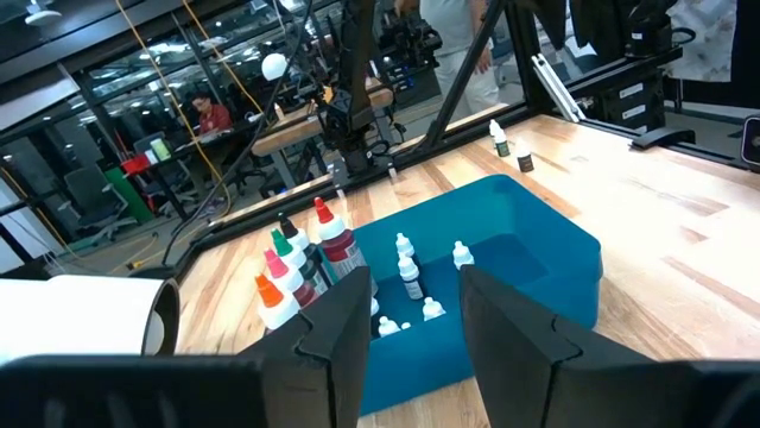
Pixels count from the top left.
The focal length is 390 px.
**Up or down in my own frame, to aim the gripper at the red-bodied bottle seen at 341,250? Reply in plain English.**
For pointing at the red-bodied bottle seen at 341,250, the required vertical shift in gripper coordinates is down.

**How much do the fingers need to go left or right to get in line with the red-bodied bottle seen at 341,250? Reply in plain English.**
Measured sideways from the fingers, the position of the red-bodied bottle seen at 341,250 is 5.3 centimetres to the left.

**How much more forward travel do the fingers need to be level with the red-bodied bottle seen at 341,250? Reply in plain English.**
The along-axis distance from the fingertips to the red-bodied bottle seen at 341,250 works out to 25.4 centimetres.

